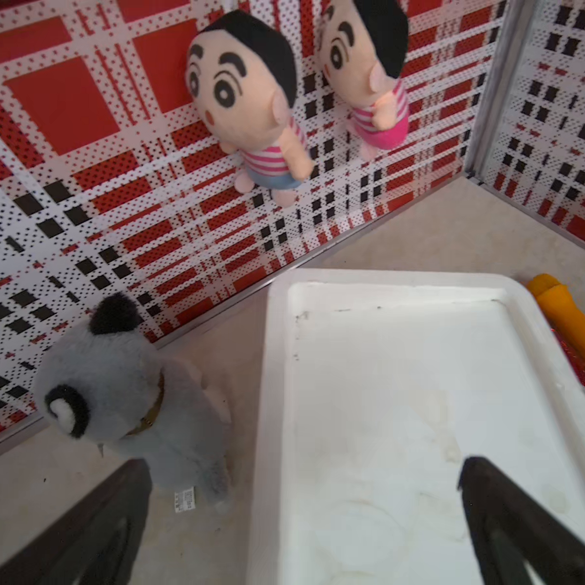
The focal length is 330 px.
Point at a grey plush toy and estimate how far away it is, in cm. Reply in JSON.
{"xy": [125, 399], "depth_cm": 31.9}
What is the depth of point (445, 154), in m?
0.710
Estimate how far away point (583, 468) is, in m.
0.186
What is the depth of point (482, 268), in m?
0.580
